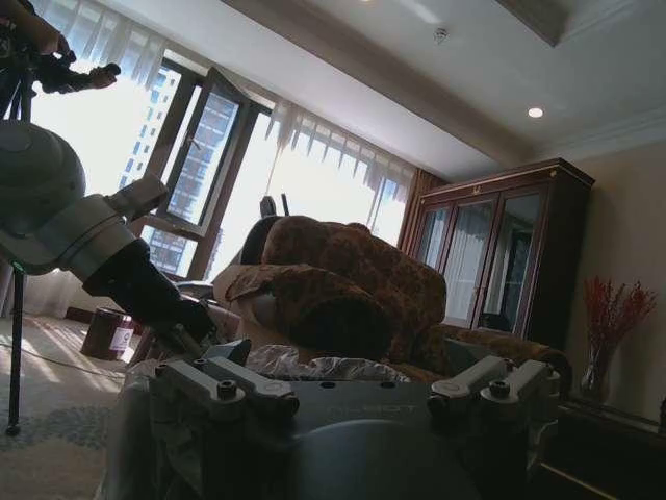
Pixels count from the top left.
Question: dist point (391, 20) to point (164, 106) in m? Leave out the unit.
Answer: 1.94

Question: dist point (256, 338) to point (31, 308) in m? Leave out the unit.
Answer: 2.24

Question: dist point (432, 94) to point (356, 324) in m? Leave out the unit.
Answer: 2.57

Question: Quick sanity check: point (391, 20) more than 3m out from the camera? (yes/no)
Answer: no

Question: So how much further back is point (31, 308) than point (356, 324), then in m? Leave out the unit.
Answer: 1.68

